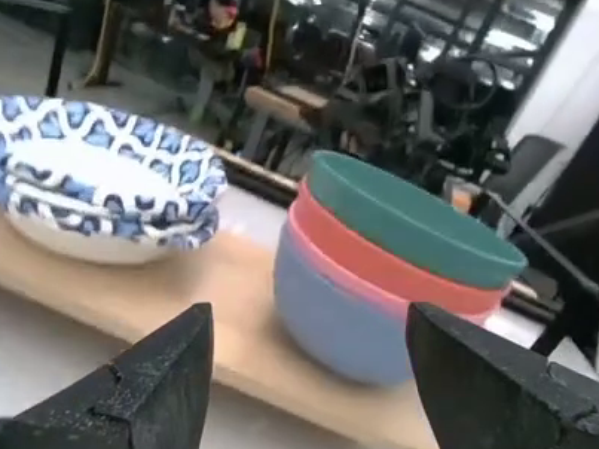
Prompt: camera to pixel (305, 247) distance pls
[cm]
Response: 29.6 cm

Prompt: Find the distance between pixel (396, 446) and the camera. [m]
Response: 0.298 m

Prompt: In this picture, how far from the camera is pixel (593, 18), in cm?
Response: 407.0 cm

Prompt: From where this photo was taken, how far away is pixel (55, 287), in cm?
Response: 28.5 cm

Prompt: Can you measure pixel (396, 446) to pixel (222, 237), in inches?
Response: 9.2 in

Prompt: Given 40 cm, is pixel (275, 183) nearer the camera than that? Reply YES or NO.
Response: NO

